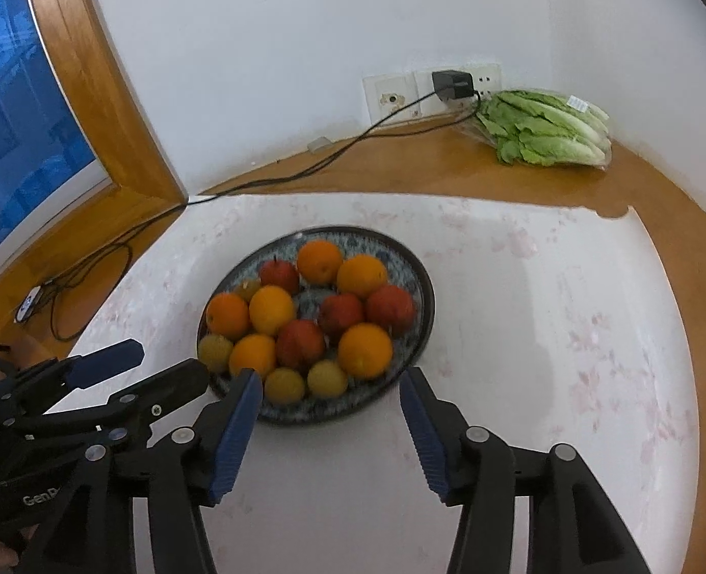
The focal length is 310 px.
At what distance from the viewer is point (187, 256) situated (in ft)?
1.07

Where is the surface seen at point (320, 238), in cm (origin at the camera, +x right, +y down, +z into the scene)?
(-2.8, -4.3, 27.5)

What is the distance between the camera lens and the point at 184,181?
43.6 centimetres

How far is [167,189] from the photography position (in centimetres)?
42.2

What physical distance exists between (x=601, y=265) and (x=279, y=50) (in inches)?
18.59

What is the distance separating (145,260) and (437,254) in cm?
34.9

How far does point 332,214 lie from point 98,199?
41.0cm

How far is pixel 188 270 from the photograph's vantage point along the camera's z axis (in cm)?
30.8

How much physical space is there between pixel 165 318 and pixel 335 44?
1.426ft

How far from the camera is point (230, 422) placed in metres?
0.08

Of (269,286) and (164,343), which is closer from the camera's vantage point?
(269,286)

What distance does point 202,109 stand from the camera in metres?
0.37

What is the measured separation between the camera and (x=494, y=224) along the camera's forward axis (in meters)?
0.27

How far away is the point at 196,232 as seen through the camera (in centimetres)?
35.8

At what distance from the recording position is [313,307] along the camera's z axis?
235mm

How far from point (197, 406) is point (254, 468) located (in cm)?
6.8

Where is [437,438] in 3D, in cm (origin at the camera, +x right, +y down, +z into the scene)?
(2.4, 4.1, 7.7)

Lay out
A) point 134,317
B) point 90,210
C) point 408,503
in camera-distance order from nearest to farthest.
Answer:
1. point 408,503
2. point 134,317
3. point 90,210

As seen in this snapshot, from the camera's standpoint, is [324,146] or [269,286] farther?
[324,146]

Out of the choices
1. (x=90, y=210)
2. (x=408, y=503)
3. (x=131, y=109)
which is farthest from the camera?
(x=90, y=210)

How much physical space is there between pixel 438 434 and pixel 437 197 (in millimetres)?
279

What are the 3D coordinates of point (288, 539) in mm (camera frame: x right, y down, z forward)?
(-33, 140, 130)

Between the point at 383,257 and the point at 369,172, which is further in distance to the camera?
the point at 369,172
